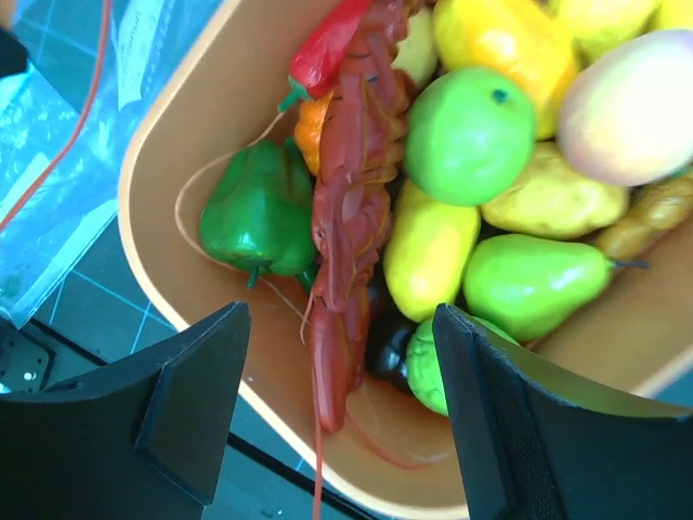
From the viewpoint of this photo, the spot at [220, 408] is 0.117 meters away.
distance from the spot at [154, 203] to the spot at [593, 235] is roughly 0.278 meters
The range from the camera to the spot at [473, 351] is 0.107 meters.
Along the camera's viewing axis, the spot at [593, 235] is 0.275 meters out.
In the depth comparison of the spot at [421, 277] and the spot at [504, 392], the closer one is the spot at [504, 392].
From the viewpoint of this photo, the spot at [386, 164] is 0.234 meters away.
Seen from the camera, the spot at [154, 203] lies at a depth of 0.253 meters.
